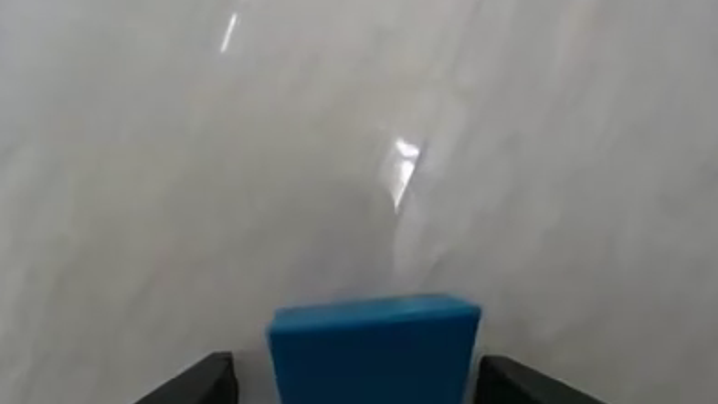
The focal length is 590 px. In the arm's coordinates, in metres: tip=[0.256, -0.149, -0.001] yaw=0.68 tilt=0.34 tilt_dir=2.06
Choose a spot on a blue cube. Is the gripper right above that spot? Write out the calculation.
Blue cube: pixel (375, 379)
Spot straight below the gripper: (361, 376)
Gap right in the image ≈ -0.002 m
Gap up in the image ≈ 0.004 m
Image right, in the arm's axes = (cos(yaw), sin(yaw)) = (cos(0.68), sin(0.68)) = (0.778, 0.629)
Image up, in the arm's axes = (-sin(yaw), cos(yaw)) = (-0.629, 0.778)
Move = gap right × image right + gap up × image up = -0.002 × (0.778, 0.629) + 0.004 × (-0.629, 0.778) = (-0.004, 0.002) m
Goal = tip + move = (0.256, -0.149) + (-0.004, 0.002) = (0.252, -0.147) m
Distance to move = √((-0.004)² + 0.002²) = 0.004 m
Lined up (within 0.02 m)? 0.004 < 0.02, so yes
